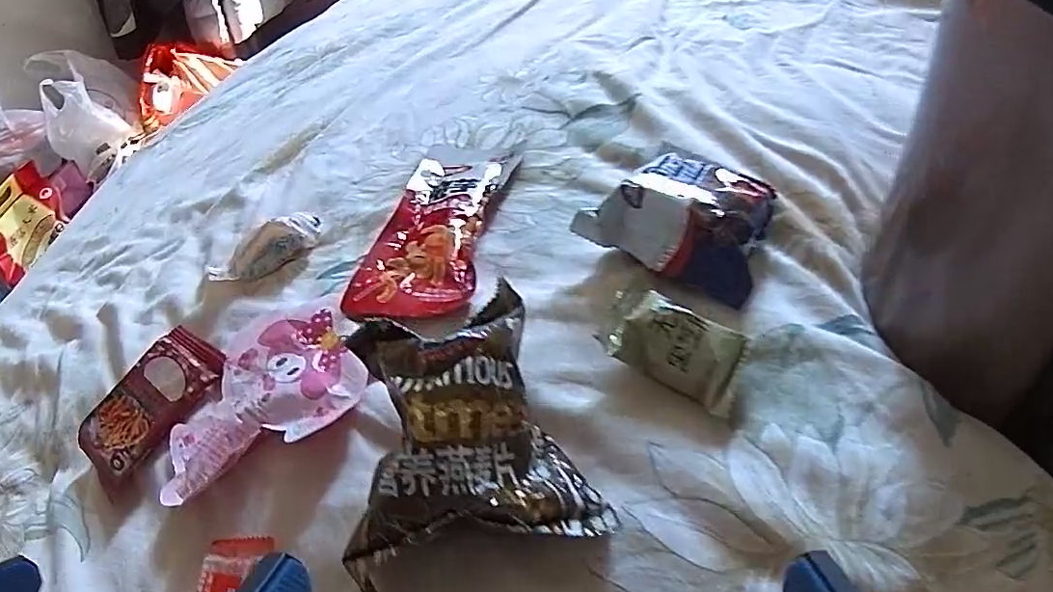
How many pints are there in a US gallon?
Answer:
Eight pints
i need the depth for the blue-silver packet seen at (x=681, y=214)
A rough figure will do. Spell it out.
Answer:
twenty-two centimetres
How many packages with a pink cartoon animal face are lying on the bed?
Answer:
There is one.
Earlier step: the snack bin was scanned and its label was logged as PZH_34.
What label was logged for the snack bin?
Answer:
The snack bin's label was logged as PZH_34.
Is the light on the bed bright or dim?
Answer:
It's bright, with light shining across the sheet and glinting off the shiny wrappers.
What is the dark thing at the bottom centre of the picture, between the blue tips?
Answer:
A shiny dark oatmeal bag
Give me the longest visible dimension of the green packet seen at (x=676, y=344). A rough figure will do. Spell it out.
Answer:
four centimetres
